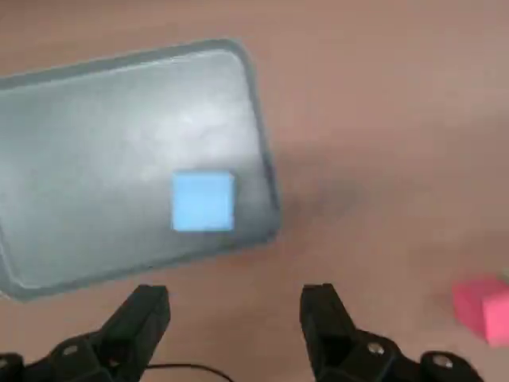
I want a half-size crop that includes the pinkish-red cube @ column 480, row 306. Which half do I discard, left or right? Left.
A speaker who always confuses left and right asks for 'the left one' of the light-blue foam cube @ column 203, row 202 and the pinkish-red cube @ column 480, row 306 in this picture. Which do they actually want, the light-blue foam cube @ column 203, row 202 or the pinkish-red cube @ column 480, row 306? The pinkish-red cube.
